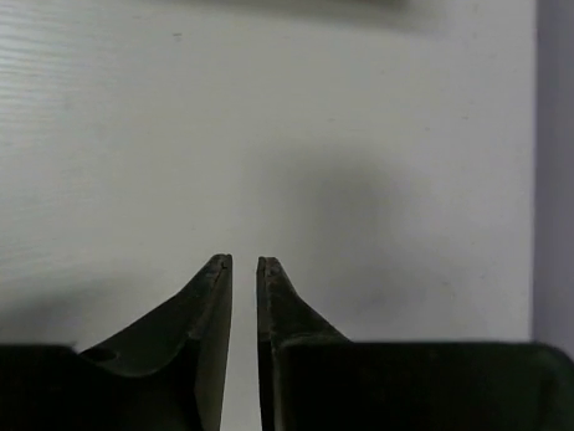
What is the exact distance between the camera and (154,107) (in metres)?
0.24

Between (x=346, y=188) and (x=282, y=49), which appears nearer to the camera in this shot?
(x=282, y=49)

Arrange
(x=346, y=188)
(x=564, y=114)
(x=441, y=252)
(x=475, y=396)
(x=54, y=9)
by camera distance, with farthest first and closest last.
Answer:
(x=564, y=114)
(x=441, y=252)
(x=346, y=188)
(x=54, y=9)
(x=475, y=396)

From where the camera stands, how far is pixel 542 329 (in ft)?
2.24

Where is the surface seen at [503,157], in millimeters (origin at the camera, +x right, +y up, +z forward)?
(243, 66, 559)

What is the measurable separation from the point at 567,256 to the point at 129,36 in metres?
0.62

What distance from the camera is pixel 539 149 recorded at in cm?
65.2

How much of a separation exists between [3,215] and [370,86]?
0.27m

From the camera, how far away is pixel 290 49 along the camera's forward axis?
30.6 cm

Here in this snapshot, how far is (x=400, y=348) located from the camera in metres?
0.04

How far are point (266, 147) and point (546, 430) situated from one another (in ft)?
0.90

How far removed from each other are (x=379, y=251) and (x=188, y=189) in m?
0.19

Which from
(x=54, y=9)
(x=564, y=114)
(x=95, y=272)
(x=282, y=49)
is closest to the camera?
(x=54, y=9)

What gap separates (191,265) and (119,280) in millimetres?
42

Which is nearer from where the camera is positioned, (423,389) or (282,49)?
(423,389)

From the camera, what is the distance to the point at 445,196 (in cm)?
46.5

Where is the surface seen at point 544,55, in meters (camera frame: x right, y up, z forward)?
(0.329, 0.205, 0.634)

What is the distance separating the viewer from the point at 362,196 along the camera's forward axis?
1.217ft

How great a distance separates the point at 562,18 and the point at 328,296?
1.674ft

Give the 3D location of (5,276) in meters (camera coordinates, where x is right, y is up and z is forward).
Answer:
(-0.117, -0.025, 0.196)

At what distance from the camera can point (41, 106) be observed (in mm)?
202

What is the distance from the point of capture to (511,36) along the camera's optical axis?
55.1 cm

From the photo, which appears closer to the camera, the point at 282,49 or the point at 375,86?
the point at 282,49
